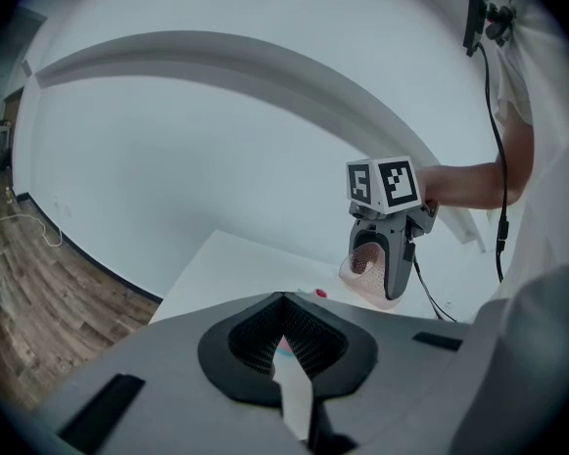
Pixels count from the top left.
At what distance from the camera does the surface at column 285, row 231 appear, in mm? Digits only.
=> 690
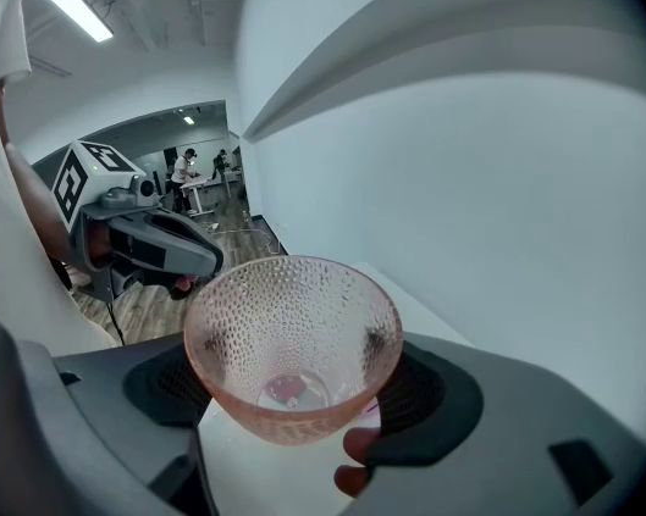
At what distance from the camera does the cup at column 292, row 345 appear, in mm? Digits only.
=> 104
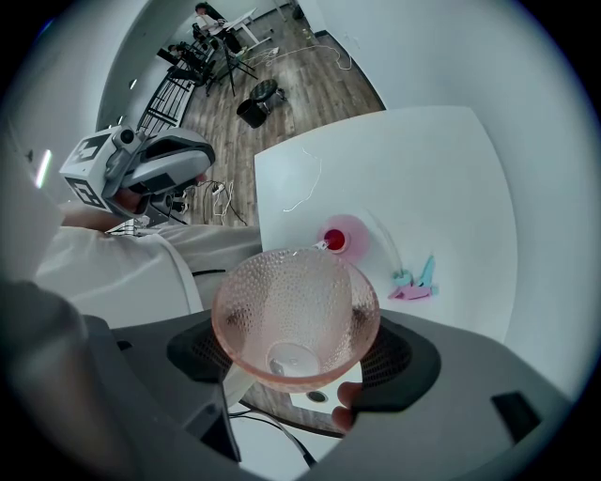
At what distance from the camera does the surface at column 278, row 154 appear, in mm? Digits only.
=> 333
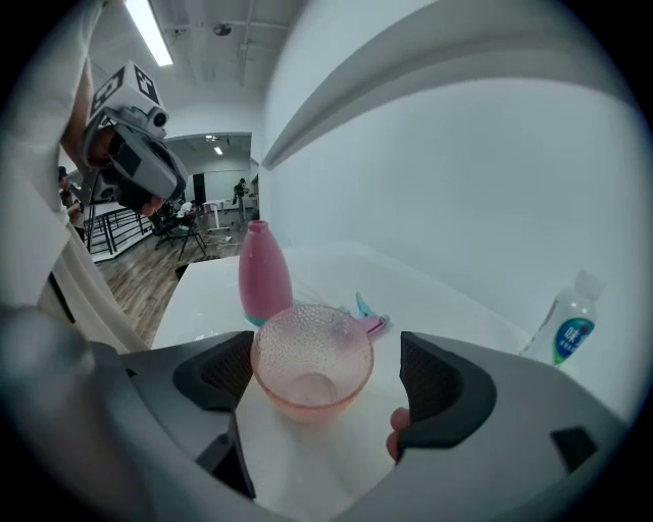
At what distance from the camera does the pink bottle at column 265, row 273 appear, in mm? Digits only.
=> 200
